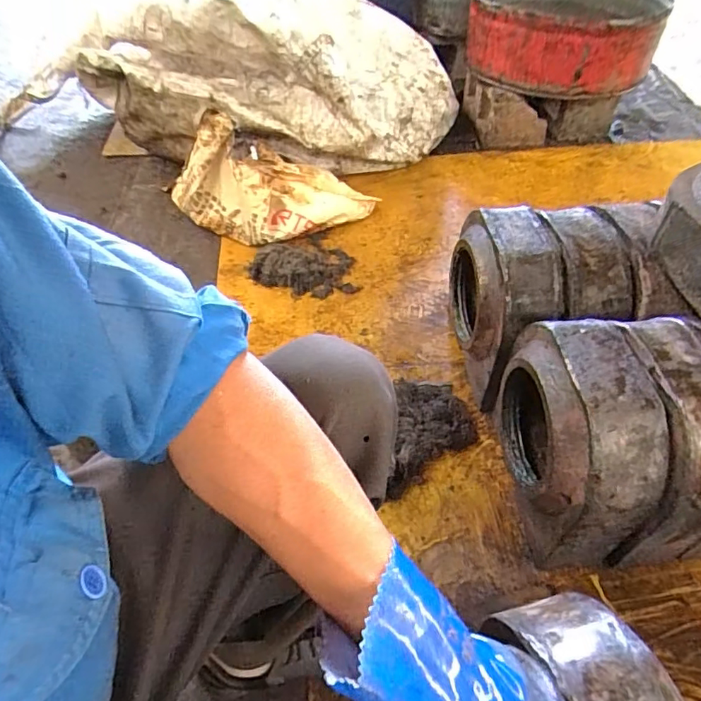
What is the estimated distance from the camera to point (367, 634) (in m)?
0.267

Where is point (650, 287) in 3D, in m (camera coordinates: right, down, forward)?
(0.471, -0.099, 0.806)

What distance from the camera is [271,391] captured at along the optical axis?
34.1 cm

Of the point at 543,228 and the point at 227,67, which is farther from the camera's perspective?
the point at 227,67

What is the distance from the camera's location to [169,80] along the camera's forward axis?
4.250ft

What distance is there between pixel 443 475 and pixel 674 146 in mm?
1484

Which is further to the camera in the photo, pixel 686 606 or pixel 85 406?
pixel 686 606

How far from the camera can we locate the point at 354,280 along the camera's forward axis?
4.108 ft

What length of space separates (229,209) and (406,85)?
2.099 feet

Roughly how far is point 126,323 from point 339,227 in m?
1.111

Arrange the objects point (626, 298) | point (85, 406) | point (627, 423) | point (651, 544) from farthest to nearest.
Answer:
point (626, 298), point (651, 544), point (627, 423), point (85, 406)

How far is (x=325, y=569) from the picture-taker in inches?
12.04

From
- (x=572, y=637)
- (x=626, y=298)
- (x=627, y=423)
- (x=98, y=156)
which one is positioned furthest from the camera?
(x=98, y=156)

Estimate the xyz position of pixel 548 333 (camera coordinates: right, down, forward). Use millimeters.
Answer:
(270, -24, 700)

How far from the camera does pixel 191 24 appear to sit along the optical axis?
1.289 m

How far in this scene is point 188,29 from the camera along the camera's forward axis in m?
1.305

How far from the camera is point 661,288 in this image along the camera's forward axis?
2.642 ft

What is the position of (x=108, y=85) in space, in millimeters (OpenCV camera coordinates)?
(-672, -735, 1427)

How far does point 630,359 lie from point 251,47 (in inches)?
46.51

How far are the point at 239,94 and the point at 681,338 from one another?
3.858ft

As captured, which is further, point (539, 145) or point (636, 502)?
point (539, 145)

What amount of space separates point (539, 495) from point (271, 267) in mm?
777

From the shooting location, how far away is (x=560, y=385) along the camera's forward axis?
646 millimetres
